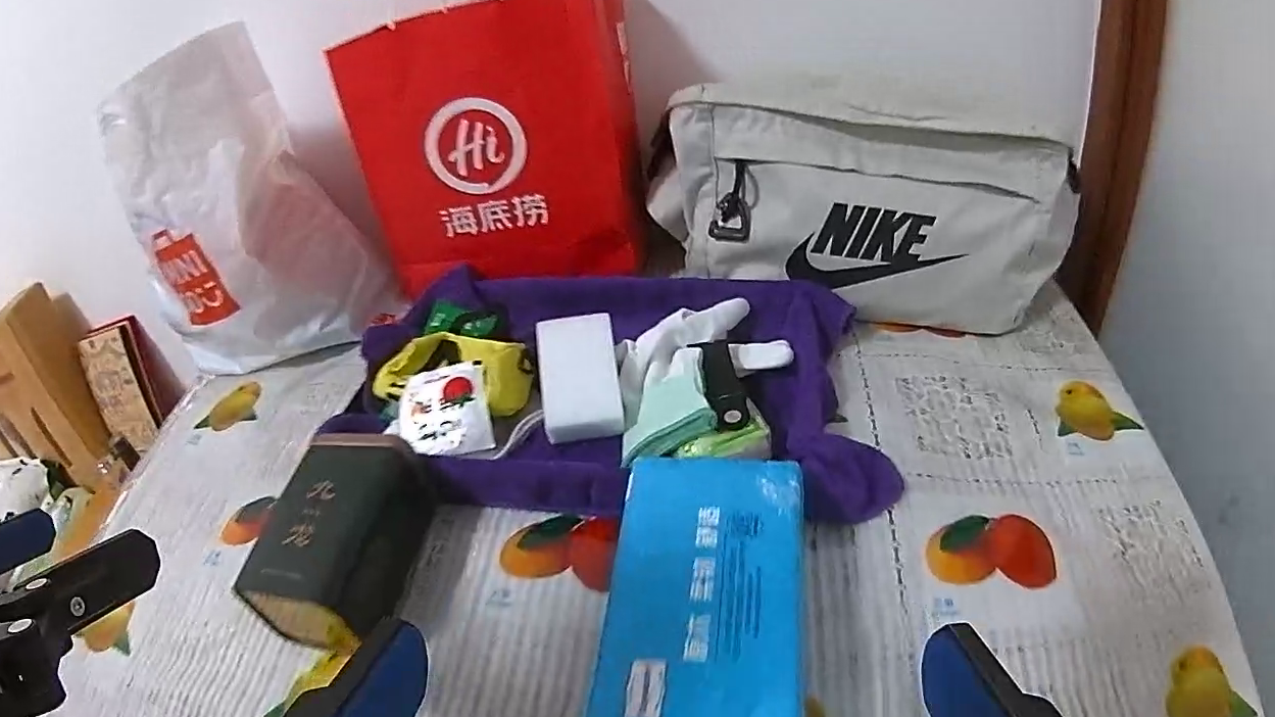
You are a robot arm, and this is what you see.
Wiping the photo from its left edge toward its right edge, which gets reached sooner, the yellow pouch or the blue tissue pack?
=> The yellow pouch.
From the camera's view, does putting your hand on the right side of the yellow pouch and pushing move the yellow pouch toward the blue tissue pack?
=> No.
If you slide a card upward over the picture from the bottom, which of the white foam block at [580, 389] or the blue tissue pack disappears later?
=> The white foam block.
Treated as a south-up map, would the white foam block at [580, 389] lie to the north of the blue tissue pack?
=> No.
